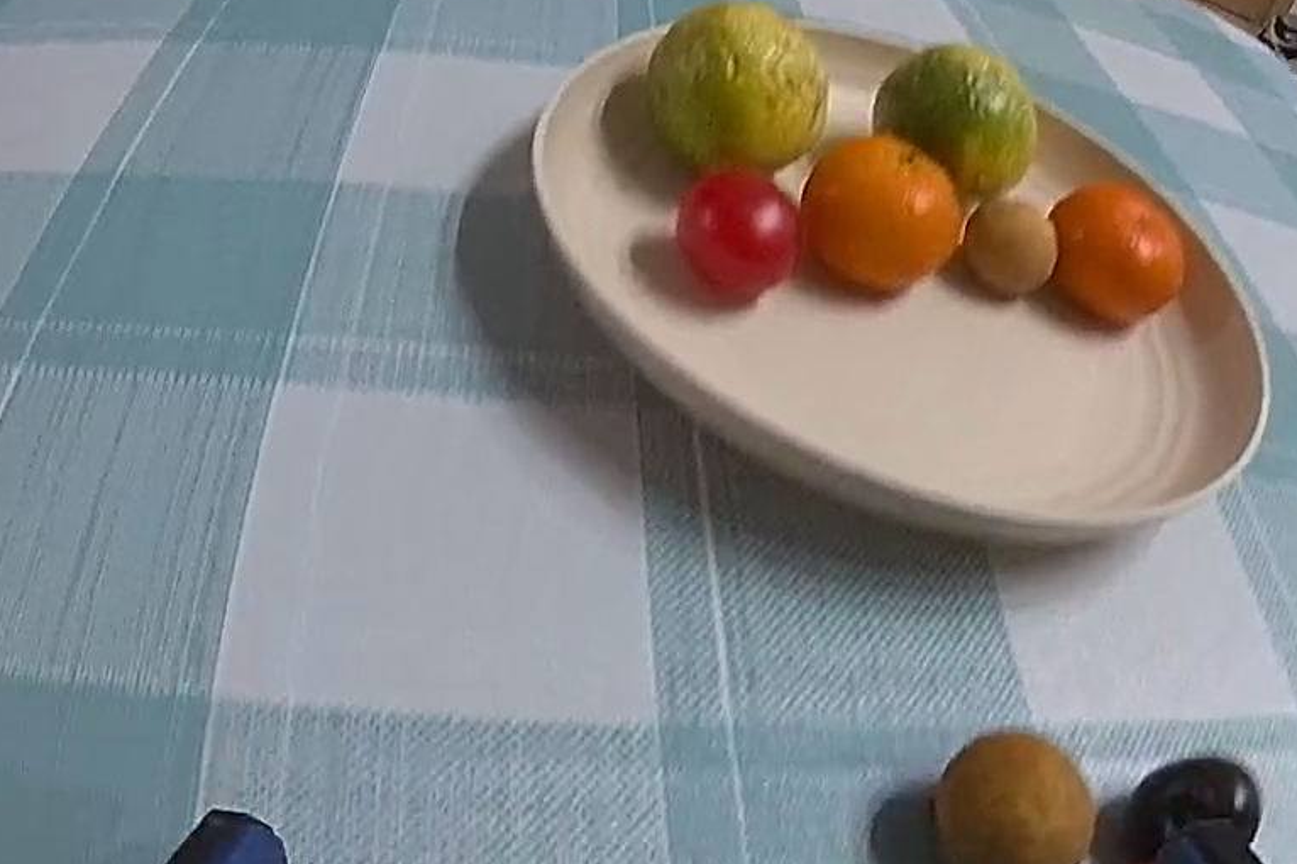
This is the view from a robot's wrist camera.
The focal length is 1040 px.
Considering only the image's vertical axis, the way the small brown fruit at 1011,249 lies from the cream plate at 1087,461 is up.
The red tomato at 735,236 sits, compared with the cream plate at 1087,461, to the left in the photo.
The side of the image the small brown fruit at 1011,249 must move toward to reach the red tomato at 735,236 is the left.
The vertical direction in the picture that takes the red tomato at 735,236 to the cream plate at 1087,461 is down.
